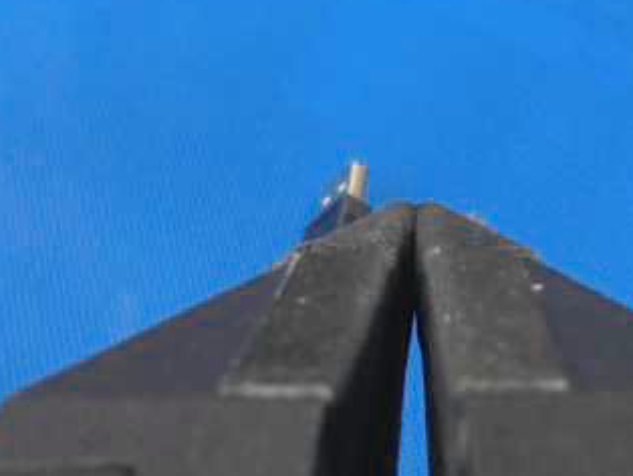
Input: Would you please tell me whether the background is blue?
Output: Yes, the background is bright blue.
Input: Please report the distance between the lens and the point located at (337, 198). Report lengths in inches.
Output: Around 11.3 inches
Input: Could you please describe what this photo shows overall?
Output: Two dark gripper fingers reach up from the bottom of the photo, with their tips close together. Just beyond the tips, slightly to the left, a small dark object with a pale, metallic-looking end is partly visible. The background is a plain, bright blue surface.
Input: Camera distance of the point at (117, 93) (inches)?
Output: Around 11.8 inches
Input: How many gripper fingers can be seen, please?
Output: Two fingers
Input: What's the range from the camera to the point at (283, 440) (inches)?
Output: Around 3.5 inches
